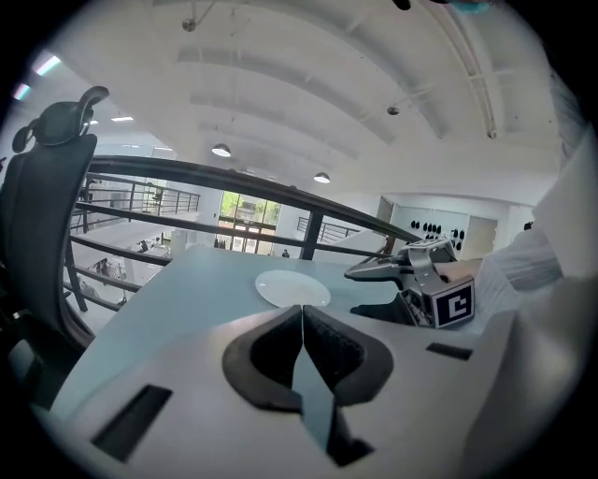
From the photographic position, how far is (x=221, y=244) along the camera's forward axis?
5.344 metres

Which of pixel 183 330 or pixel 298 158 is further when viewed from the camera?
pixel 298 158

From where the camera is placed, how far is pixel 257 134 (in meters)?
3.813

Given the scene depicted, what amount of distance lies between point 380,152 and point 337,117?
172.0 centimetres

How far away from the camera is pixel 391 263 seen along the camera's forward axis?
20.9 centimetres

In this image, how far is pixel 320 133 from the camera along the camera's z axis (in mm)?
3543

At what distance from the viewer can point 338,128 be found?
3.220 m

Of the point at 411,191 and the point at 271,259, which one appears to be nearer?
the point at 271,259

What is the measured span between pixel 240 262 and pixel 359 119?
410.7 cm

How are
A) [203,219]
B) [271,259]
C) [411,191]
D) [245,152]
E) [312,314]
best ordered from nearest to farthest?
[312,314] < [271,259] < [411,191] < [245,152] < [203,219]

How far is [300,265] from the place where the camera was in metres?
0.478

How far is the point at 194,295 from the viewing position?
0.192 m

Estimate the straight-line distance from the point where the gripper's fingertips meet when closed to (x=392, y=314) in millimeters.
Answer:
156

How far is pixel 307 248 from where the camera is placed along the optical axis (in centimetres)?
67.0

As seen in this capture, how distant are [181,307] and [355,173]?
546.8 cm

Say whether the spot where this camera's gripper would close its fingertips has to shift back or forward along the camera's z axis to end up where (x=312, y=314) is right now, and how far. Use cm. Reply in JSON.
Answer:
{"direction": "back", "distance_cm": 1.9}

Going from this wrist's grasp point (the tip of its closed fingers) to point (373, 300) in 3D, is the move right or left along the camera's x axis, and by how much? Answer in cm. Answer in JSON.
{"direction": "right", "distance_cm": 18.1}

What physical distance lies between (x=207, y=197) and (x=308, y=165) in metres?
4.608

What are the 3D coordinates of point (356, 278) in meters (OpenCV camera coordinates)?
(0.097, 0.069, 0.227)

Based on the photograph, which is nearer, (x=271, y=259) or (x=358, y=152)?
(x=271, y=259)

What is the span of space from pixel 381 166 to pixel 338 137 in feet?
5.000

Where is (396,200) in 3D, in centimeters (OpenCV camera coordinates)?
(331.4, -128.2, 419.9)

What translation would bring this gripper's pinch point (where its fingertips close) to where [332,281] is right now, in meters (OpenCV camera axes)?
(0.088, 0.075, 0.295)

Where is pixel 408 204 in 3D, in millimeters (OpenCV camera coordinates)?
(3764, -1164, 4101)

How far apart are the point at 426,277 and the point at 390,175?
4.233 m

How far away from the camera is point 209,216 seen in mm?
5670

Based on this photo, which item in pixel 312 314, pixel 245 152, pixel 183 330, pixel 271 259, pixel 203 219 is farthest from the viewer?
pixel 203 219
